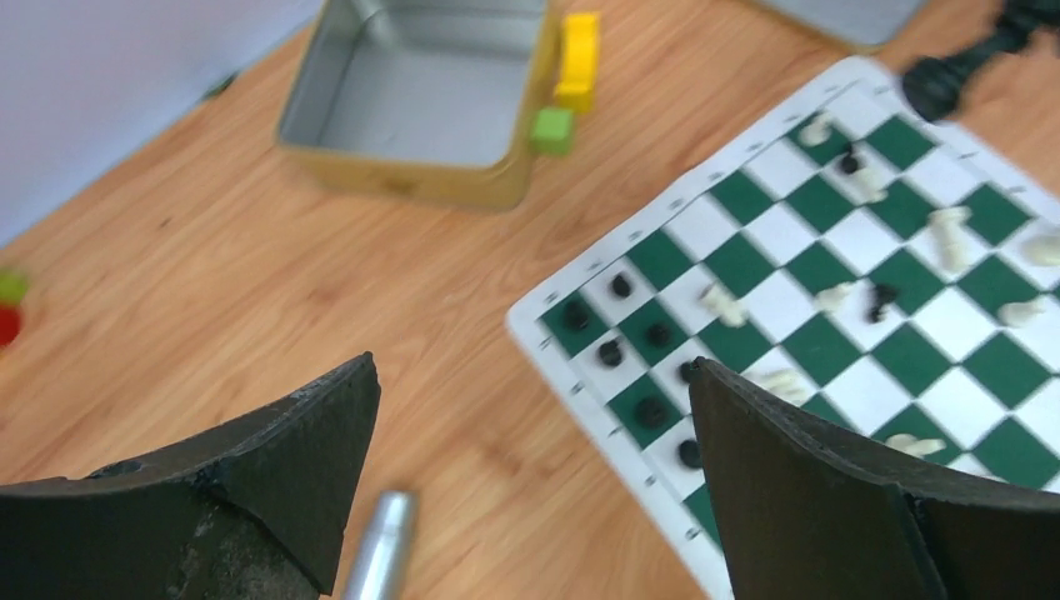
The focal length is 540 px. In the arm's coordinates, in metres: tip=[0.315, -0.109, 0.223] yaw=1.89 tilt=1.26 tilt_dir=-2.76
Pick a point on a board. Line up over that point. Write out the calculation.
Board: at (760, 225)
Where the gripper would land: (595, 449)
Gap right in the picture ≈ 0.118 m
Gap up in the picture ≈ 0.149 m
Picture right, in the arm's axes = (cos(yaw), sin(yaw)) = (cos(1.89), sin(1.89)) = (-0.314, 0.949)
Picture up, in the arm's axes = (-sin(yaw), cos(yaw)) = (-0.949, -0.314)
Move = gap right × picture right + gap up × picture up = 0.118 × (-0.314, 0.949) + 0.149 × (-0.949, -0.314) = (-0.178, 0.065) m
Goal = tip + move = (0.315, -0.109) + (-0.178, 0.065) = (0.137, -0.044) m
Length of the move = √((-0.178)² + 0.065²) = 0.189 m
Lined up before the move (within 0.02 m)? 0.189 ≥ 0.02, so no
